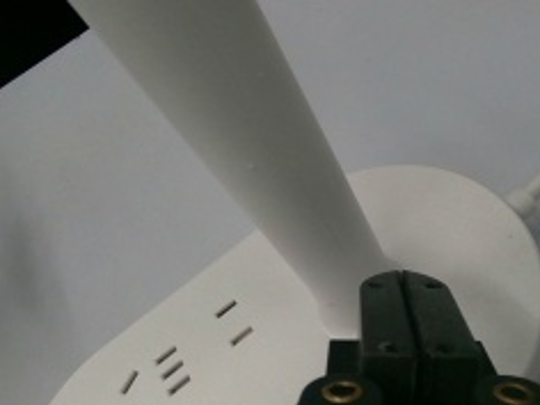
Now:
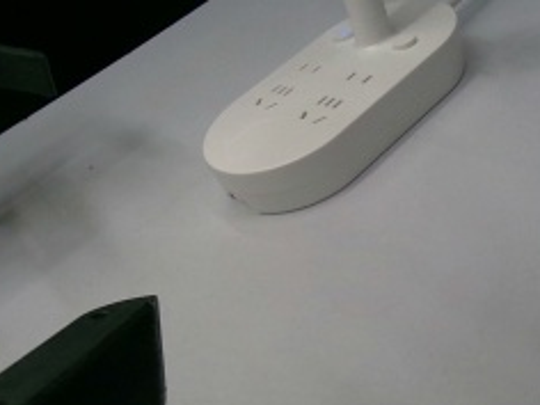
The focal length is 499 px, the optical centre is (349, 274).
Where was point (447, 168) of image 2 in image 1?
out of view
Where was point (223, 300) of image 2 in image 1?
out of view
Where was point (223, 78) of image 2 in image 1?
[162, 163]
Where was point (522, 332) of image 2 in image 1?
out of view
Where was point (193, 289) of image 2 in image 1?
out of view
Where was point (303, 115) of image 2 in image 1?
out of view
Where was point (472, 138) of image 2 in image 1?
out of view
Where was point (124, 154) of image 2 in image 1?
[2, 283]
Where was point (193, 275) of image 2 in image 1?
out of view
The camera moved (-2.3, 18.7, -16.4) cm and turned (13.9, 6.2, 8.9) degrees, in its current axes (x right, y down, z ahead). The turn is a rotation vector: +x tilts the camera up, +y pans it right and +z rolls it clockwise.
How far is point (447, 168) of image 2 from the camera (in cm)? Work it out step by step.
Match in image 1: out of view, so can't triangulate
Depth by eye ~ 25.5 cm
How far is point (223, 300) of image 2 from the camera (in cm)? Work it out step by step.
Match in image 1: out of view, so can't triangulate
Depth by eye ~ 24.7 cm
